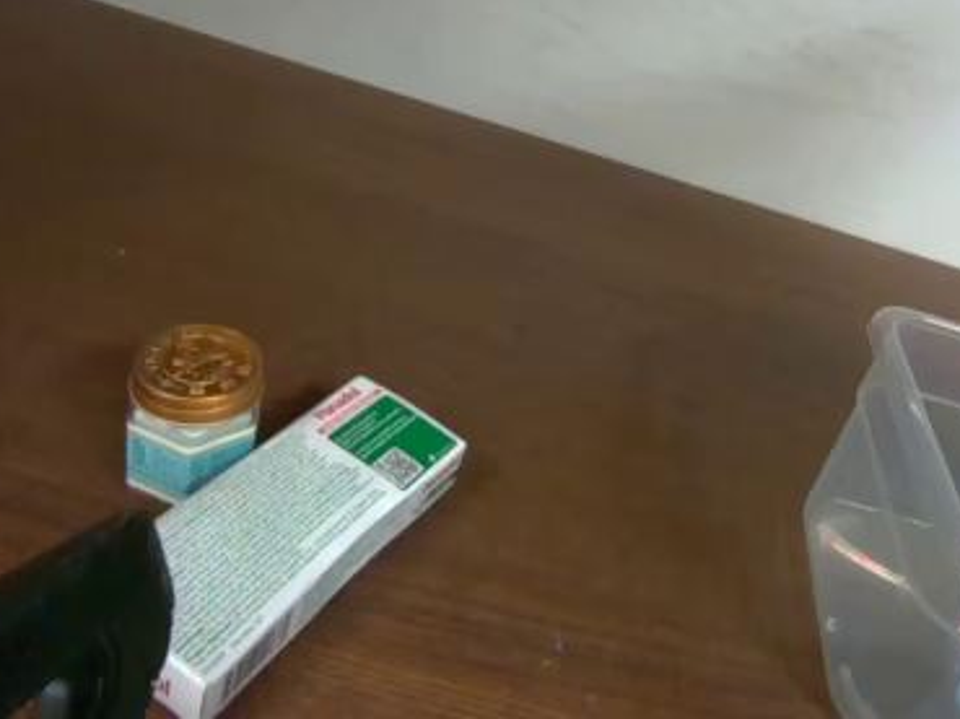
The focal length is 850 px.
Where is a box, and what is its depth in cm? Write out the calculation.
Position in the image: (273, 536)
Edge pixels: (221, 478), (333, 593)
Size in pixels = √((333 − 221)² + (593 − 478)²) = 161 px
Physical size ≈ 5.0 cm
Depth = focal length × physical size ÷ size in pixels = 850 × 5.0 ÷ 161 = 26.4 cm
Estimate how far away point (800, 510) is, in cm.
36.6
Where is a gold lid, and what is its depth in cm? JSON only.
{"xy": [198, 369], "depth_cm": 26.6}
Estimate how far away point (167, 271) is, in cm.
38.3
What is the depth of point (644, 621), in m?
0.294
